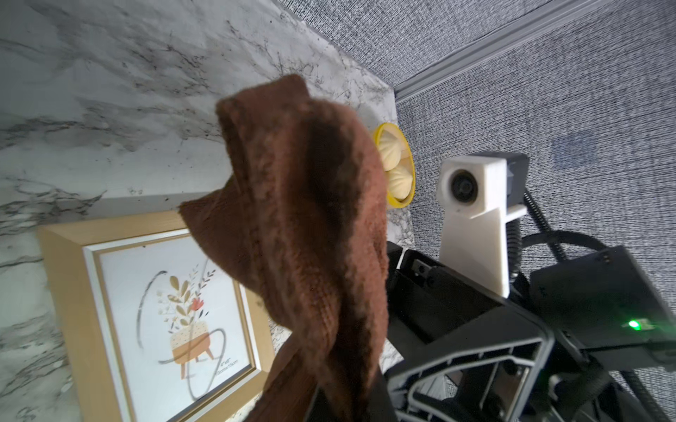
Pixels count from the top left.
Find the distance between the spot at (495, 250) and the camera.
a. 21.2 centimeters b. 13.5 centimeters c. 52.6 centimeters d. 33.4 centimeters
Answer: b
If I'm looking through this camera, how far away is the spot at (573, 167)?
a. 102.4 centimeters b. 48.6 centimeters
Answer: b
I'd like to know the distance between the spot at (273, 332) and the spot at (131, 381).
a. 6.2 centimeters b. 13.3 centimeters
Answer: b
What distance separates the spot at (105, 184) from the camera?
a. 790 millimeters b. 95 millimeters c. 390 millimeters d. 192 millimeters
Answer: d
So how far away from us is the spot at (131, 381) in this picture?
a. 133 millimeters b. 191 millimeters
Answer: b
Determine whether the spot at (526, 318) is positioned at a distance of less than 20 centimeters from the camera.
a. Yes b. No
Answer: a
